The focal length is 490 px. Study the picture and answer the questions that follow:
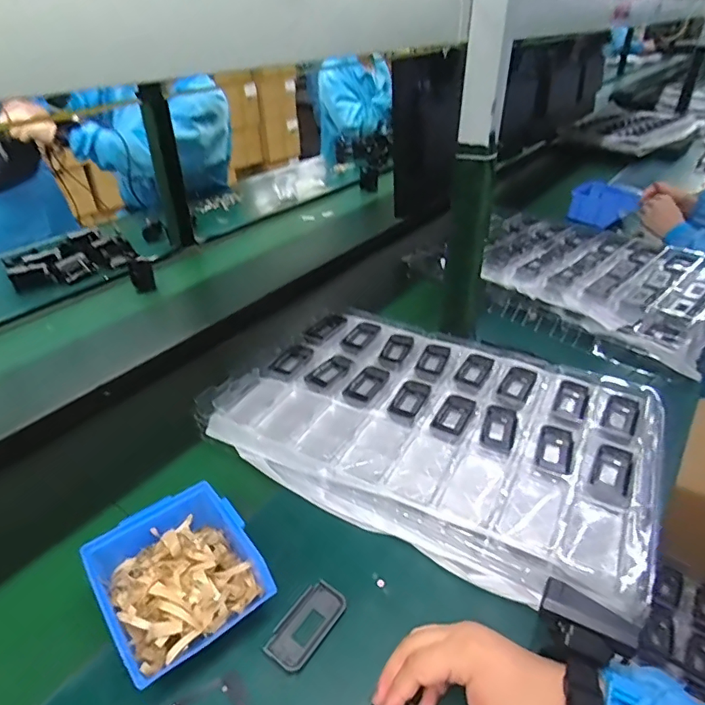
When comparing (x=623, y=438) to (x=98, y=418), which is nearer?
(x=623, y=438)

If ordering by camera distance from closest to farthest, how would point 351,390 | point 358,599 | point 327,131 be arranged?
point 358,599 → point 351,390 → point 327,131

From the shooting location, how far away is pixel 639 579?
410mm

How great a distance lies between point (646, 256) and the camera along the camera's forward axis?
901 mm

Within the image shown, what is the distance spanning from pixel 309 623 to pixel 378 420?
236 millimetres

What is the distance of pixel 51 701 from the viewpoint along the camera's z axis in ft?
1.265

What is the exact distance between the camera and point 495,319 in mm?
831

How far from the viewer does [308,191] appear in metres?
1.557

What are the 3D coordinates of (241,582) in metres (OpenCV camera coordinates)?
(-0.101, 0.209, 0.444)

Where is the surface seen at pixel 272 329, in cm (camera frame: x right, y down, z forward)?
(-14.7, -4.1, 89.8)

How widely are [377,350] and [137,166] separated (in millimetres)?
962

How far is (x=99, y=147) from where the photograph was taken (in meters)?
1.245

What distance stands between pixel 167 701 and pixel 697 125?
216.5 centimetres

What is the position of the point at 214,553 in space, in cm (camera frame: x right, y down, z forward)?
(-12.7, 18.4, 44.9)

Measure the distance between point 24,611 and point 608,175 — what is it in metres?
1.944

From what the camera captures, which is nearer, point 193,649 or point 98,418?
point 193,649

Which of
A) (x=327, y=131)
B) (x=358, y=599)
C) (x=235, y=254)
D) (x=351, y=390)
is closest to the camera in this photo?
(x=358, y=599)

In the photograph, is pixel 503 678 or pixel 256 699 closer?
pixel 503 678

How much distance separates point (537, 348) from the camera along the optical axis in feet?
2.571

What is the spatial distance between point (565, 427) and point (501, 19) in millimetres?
458

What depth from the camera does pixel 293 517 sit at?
52.4cm

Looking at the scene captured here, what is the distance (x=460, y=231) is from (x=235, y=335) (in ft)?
1.370

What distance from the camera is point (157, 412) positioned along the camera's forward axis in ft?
2.548
